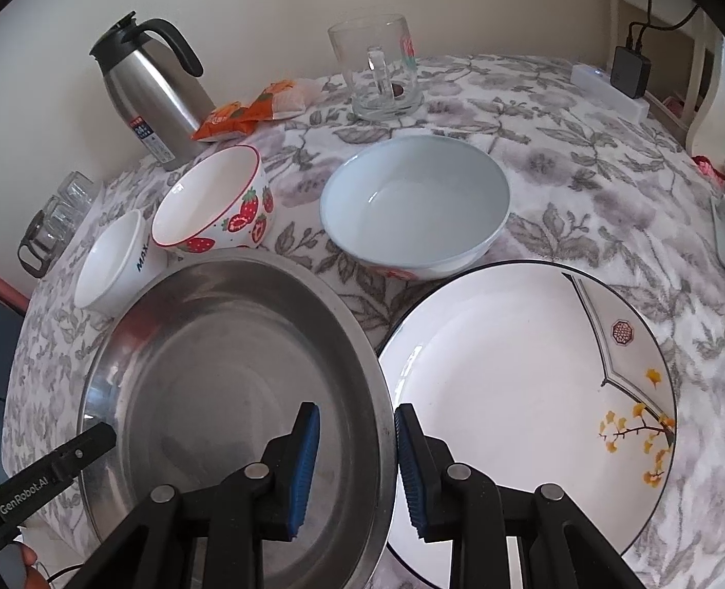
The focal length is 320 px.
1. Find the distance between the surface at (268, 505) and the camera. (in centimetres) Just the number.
6.2
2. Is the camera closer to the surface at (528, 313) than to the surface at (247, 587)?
No
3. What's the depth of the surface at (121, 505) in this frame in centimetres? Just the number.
13.4
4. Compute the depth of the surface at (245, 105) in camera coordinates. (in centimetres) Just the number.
36.4
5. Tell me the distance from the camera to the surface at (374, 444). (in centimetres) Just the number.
11.2
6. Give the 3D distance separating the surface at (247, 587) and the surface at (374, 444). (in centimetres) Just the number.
8.1
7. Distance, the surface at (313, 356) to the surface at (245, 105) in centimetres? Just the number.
38.9
